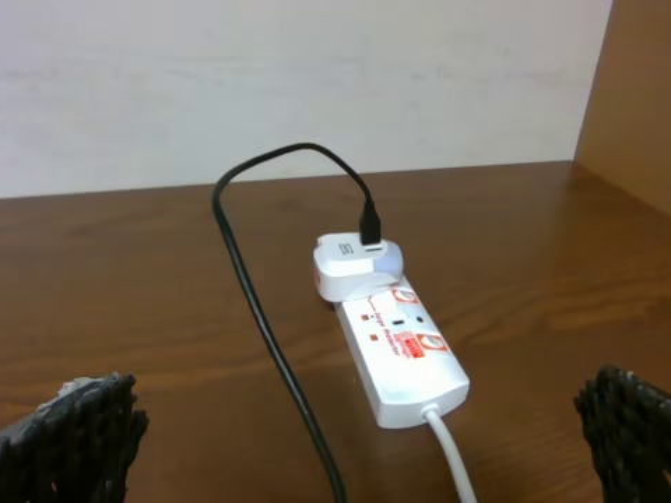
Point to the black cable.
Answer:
(262, 322)

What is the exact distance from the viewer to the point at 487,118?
64.6cm

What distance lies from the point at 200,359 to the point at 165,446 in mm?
71

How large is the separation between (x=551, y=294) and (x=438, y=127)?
1.048ft

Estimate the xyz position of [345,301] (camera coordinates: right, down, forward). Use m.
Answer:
(0.009, 0.038, 0.351)

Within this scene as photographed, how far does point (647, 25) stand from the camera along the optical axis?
1.801 feet

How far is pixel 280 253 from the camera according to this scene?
18.06 inches

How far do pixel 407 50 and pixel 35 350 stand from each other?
512mm

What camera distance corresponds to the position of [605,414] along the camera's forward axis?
0.278 feet

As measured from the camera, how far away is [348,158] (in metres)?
0.634

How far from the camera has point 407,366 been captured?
0.954 ft

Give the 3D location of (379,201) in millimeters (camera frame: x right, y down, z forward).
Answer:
(56, -62, 566)

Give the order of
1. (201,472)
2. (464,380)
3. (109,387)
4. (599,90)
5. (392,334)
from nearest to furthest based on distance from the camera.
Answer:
1. (109,387)
2. (201,472)
3. (464,380)
4. (392,334)
5. (599,90)

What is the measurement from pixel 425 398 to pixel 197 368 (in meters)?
0.161

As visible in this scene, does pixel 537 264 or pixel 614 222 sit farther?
pixel 614 222

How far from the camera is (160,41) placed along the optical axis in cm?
51.1

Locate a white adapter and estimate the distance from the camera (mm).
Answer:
(352, 266), 349 mm

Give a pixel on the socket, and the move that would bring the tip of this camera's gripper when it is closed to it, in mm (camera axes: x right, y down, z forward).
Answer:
(399,348), offset (40, 31, 208)

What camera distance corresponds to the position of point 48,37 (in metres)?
0.487

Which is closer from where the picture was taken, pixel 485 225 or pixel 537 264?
pixel 537 264
